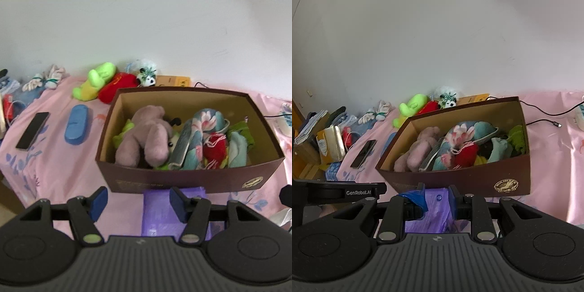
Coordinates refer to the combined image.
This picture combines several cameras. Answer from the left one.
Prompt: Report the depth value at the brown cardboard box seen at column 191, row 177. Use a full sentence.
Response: The brown cardboard box seen at column 191, row 177 is at a depth of 226 millimetres.

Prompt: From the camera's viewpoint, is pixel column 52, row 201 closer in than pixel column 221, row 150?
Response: Nope.

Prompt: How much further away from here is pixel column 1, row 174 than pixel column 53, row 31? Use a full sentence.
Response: The front-to-back separation from pixel column 53, row 31 back to pixel column 1, row 174 is 290 millimetres.

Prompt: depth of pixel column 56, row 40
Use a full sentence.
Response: Measured from the camera, pixel column 56, row 40 is 531 millimetres away.

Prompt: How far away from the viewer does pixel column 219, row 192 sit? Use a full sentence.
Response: The camera sees pixel column 219, row 192 at a depth of 290 millimetres.

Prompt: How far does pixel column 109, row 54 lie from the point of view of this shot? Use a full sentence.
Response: The photo places pixel column 109, row 54 at a depth of 566 millimetres.

